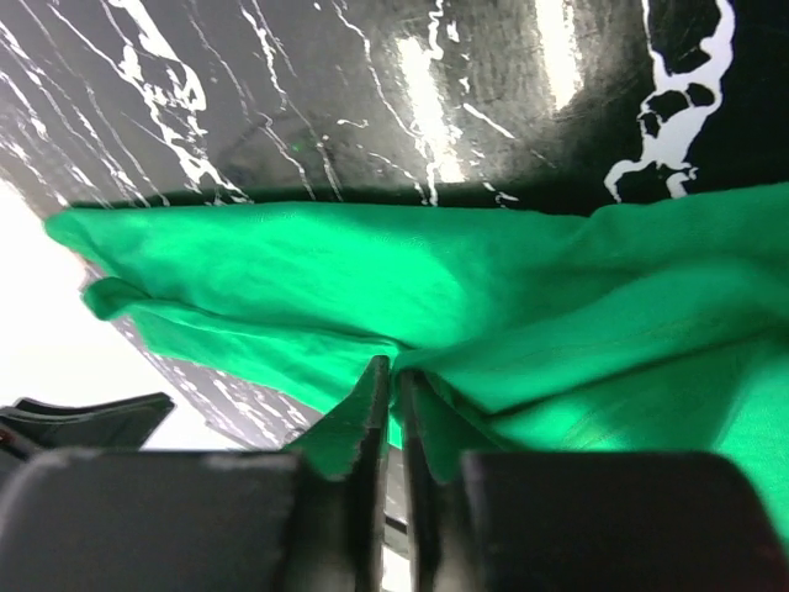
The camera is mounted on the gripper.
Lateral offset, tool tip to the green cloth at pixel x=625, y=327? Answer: 64 millimeters right
